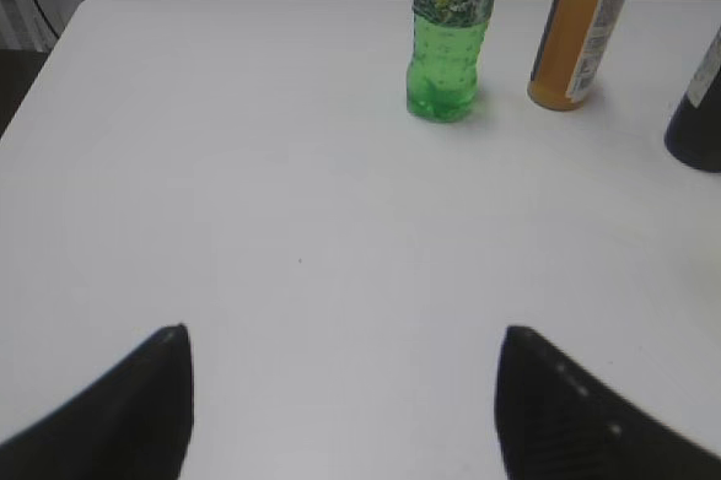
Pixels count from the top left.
### In the camera on the hand, the soda bottle seen at (450, 37) is how much up or down from the gripper center line?
[A] down 3.5 centimeters
[B] up 3.5 centimeters
B

### Tool tip moves 57 centimeters along its heading. Still short of the soda bottle seen at (450, 37) afterwards?
[A] Yes
[B] No
B

### Does the wine bottle seen at (697, 118) appear on the right-hand side relative to the gripper?
[A] Yes
[B] No
A

### Sideways adjustment for the soda bottle seen at (450, 37)?
[A] right 8.2 centimeters
[B] left 8.2 centimeters
A

### how much further does the gripper need to advance to be level with the wine bottle seen at (697, 118)
[A] 66.8 centimeters
[B] 33.4 centimeters
B

